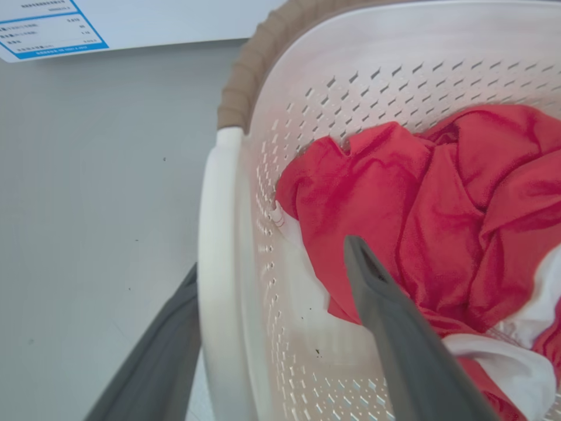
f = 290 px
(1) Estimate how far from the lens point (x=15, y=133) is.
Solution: about 26.8 cm
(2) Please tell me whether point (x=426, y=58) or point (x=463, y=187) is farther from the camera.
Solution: point (x=463, y=187)
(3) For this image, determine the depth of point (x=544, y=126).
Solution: about 16.5 cm
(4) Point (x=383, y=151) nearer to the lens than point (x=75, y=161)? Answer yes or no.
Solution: yes
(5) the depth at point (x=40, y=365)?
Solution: about 24.4 cm
